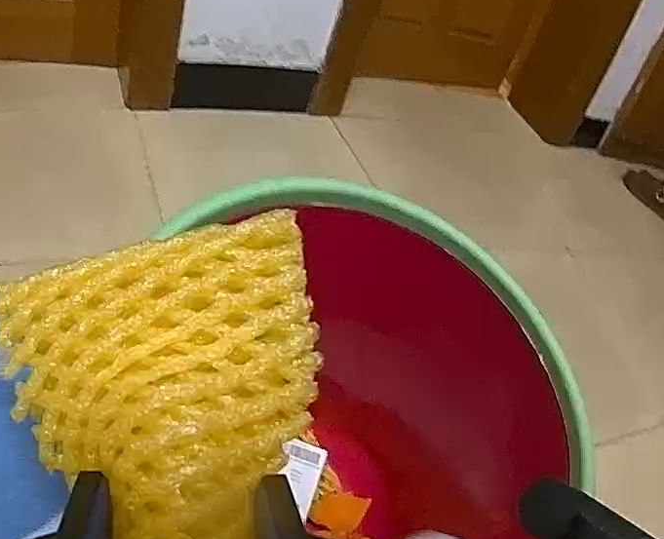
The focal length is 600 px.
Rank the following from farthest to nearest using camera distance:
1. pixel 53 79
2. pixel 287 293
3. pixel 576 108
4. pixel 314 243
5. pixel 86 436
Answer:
1. pixel 576 108
2. pixel 53 79
3. pixel 314 243
4. pixel 287 293
5. pixel 86 436

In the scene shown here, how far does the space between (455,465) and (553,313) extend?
0.977 m

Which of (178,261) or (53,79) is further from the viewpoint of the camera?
(53,79)

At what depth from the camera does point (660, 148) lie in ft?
6.776

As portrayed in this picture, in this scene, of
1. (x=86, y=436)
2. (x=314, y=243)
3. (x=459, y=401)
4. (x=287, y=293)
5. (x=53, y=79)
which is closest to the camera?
(x=86, y=436)

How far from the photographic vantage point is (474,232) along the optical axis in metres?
1.365

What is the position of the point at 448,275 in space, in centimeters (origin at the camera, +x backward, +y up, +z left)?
(-33.6, -0.2, -6.6)

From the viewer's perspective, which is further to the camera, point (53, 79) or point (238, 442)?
point (53, 79)

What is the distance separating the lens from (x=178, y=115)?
1327mm

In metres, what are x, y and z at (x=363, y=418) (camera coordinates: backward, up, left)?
(-0.450, -0.112, -0.026)

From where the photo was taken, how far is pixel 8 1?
119.9cm

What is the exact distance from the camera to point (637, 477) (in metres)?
1.018

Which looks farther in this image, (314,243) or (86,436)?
(314,243)

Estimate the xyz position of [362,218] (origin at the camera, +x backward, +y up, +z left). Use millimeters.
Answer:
(-326, 27, -17)

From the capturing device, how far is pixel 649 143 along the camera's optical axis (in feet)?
6.655

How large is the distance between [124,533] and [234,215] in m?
0.209

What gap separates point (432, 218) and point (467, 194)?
3.925 ft

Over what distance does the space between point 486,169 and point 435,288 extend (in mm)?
1347

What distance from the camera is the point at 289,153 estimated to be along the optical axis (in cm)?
134.3

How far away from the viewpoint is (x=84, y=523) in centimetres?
8.8

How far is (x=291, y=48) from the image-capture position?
1.344m

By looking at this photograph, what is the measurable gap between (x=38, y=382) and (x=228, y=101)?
52.88 inches

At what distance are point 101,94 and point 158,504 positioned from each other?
1.389 meters
